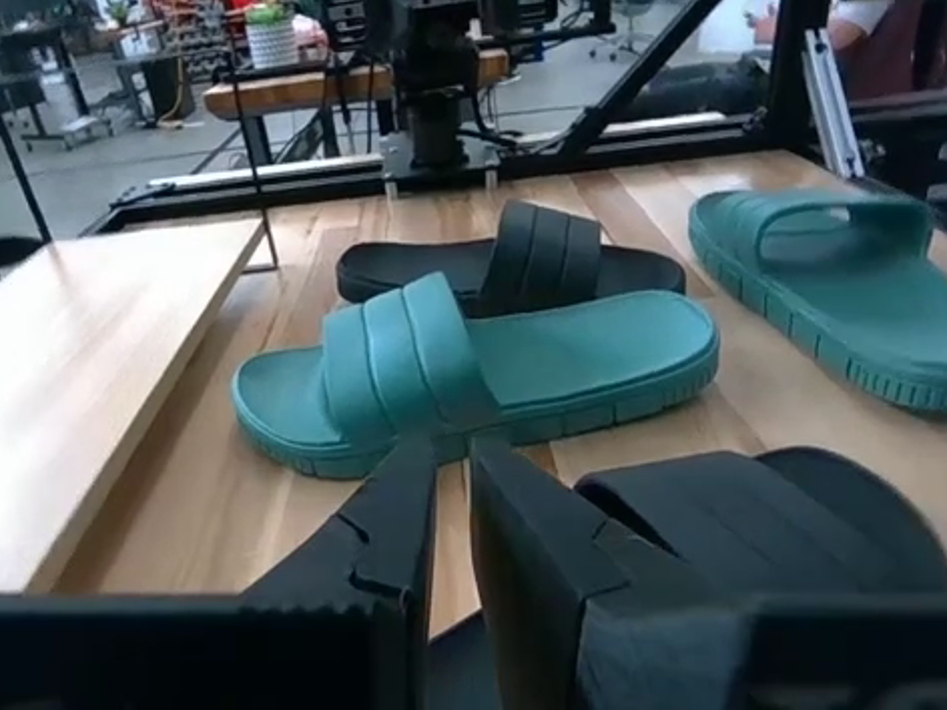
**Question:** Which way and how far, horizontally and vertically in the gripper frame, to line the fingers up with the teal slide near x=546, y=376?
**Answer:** right by 6.3 centimeters / down by 6.7 centimeters

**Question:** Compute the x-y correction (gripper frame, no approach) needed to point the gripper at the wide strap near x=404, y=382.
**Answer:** left by 0.9 centimeters / down by 6.2 centimeters

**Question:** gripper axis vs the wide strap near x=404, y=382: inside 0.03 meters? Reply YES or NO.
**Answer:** NO

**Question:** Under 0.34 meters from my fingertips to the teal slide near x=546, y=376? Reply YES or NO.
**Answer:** YES

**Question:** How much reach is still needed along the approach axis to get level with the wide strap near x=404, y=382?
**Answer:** 18.9 centimeters

